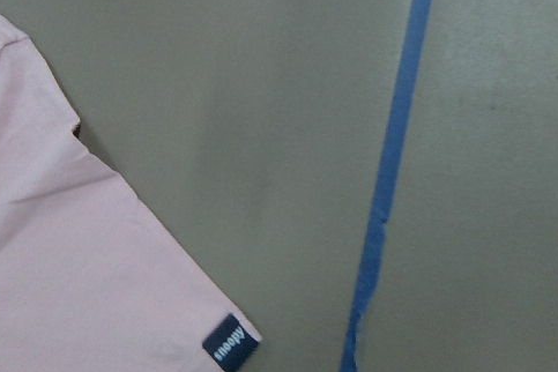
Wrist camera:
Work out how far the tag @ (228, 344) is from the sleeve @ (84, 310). 7.3 centimeters.
